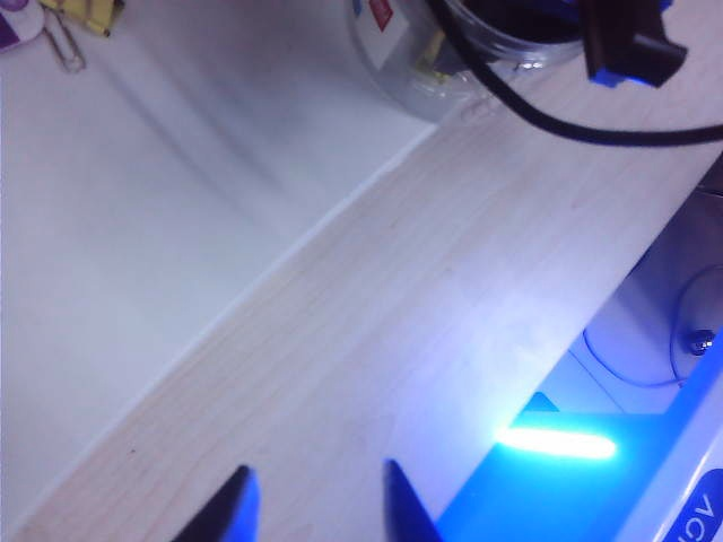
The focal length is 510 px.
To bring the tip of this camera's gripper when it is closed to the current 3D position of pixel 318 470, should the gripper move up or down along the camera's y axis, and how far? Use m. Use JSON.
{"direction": "down", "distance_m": 0.063}

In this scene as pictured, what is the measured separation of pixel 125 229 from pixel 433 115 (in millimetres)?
142

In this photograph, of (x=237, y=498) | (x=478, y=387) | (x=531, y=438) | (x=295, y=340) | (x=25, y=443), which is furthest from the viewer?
(x=531, y=438)

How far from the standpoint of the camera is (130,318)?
191 millimetres

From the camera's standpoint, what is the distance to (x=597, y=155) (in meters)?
0.34

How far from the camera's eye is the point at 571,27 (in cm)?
17.6

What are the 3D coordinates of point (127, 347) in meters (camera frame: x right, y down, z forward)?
(-0.090, 0.028, 0.190)

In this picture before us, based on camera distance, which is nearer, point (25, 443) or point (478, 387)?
point (25, 443)

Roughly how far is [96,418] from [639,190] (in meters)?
0.35

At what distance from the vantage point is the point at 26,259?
0.18 metres

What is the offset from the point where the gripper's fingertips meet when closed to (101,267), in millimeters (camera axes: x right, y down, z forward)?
(-91, -40, 96)

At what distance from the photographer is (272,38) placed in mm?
220

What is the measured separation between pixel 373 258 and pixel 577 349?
1.04 m

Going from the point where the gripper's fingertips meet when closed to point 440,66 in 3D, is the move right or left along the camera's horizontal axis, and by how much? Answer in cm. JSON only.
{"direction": "right", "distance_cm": 3.7}

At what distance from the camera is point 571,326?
1.050 ft

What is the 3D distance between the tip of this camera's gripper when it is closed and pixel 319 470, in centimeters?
17.9

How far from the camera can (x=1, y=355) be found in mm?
178

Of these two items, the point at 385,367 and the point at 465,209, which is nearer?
the point at 385,367

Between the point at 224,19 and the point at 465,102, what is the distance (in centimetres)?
11.5

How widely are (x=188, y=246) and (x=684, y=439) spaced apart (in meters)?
0.32

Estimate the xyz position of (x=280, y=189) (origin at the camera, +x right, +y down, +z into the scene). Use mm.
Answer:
(-38, -35, 214)

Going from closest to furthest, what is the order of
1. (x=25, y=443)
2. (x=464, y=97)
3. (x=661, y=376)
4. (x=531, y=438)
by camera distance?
(x=25, y=443), (x=464, y=97), (x=531, y=438), (x=661, y=376)

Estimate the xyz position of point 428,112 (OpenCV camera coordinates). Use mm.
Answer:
(27, -75, 239)

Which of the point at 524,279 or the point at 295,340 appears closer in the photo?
the point at 295,340

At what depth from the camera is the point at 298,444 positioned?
0.26 metres

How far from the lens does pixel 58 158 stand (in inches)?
7.49

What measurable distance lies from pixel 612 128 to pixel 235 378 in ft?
0.96
